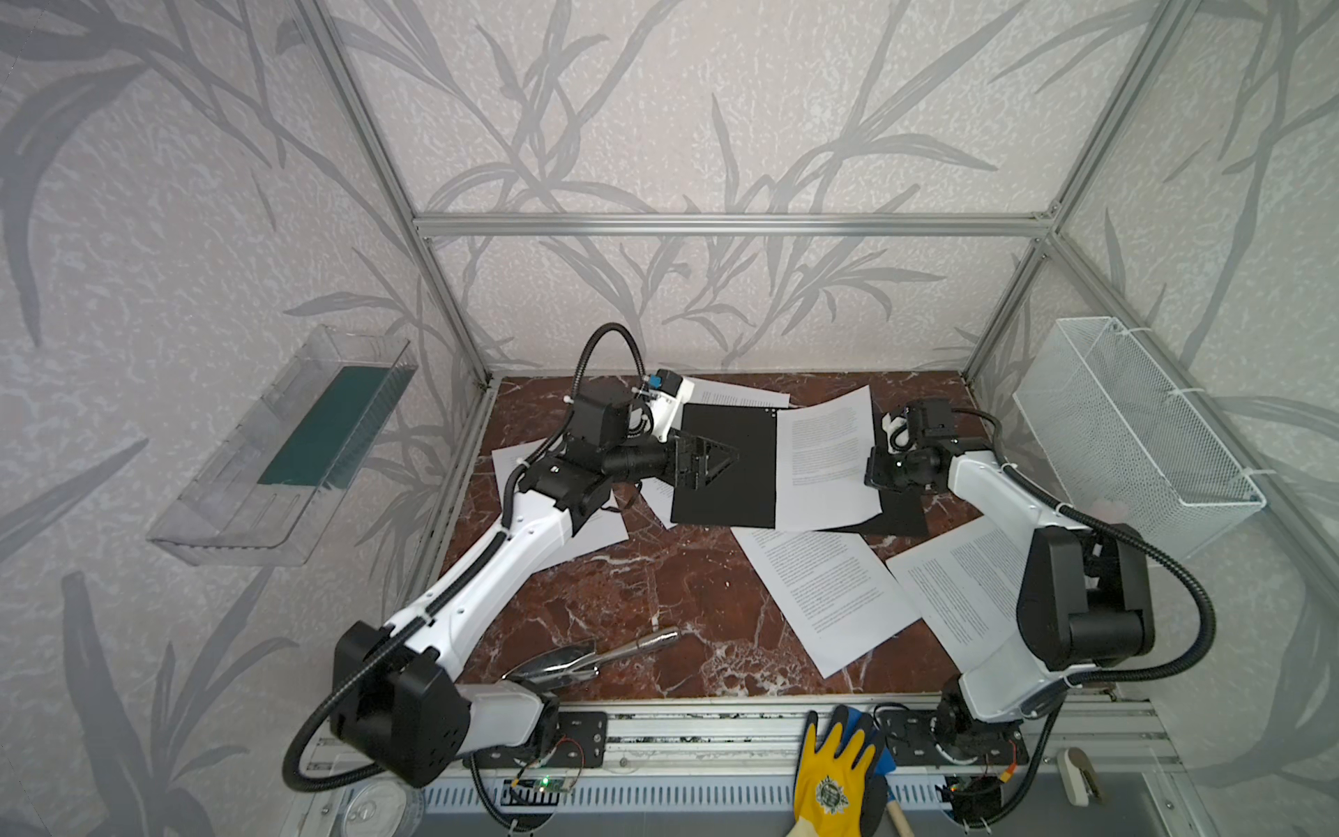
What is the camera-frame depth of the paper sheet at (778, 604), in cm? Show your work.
Opposite edges: (731, 528), (824, 679)
Real size ≈ 29.4 cm
Size in pixels = √((824 - 731)² + (679 - 528)²) = 177 px
Focal length ≈ 510 px
Distance from the camera = focal length · real size / size in pixels = 510 · 29.4 / 177 = 84.7 cm
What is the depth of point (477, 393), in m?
1.262
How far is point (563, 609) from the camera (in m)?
0.883
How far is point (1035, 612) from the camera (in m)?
0.494
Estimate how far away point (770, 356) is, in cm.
124.4
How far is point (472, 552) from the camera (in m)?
0.483
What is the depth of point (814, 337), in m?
1.213
